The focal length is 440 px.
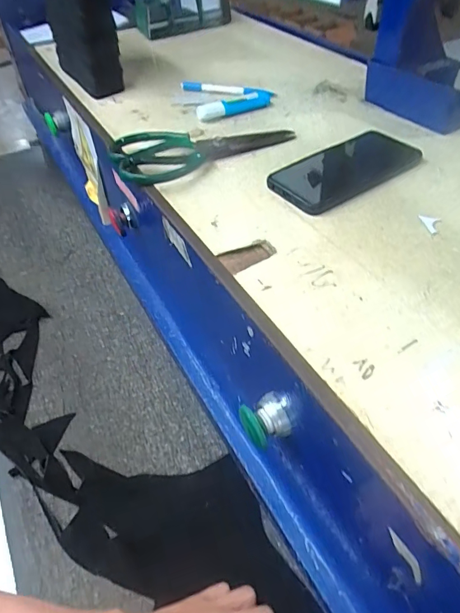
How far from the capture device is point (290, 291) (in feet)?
1.150

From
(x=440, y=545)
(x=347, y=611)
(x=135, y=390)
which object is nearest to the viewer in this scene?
(x=440, y=545)

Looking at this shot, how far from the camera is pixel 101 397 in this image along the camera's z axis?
625 millimetres

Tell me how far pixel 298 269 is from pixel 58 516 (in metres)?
0.403

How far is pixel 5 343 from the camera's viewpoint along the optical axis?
0.688 metres

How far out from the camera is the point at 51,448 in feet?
1.867

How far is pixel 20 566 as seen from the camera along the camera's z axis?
1.607 ft

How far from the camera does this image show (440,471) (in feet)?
0.806

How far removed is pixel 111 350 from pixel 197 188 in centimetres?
32.6

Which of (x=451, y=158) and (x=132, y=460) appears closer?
(x=451, y=158)

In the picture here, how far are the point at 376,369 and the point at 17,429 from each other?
0.502m

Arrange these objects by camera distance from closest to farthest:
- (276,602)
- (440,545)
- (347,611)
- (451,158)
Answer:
1. (440,545)
2. (347,611)
3. (276,602)
4. (451,158)

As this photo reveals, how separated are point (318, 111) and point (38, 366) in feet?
1.774

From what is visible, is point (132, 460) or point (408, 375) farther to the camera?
point (132, 460)

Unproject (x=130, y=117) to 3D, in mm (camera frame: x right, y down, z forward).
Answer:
(-135, -258, 596)

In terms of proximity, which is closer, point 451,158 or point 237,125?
point 451,158

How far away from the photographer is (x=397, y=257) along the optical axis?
1.228 ft

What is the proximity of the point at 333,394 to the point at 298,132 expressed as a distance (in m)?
0.372

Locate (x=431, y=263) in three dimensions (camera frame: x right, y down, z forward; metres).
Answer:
(0.168, -0.036, 0.365)

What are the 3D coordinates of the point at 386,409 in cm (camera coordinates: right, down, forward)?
(9.8, 6.4, 27.3)

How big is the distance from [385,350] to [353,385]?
3.9 cm

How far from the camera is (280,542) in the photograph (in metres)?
0.485

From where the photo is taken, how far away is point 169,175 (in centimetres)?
45.7
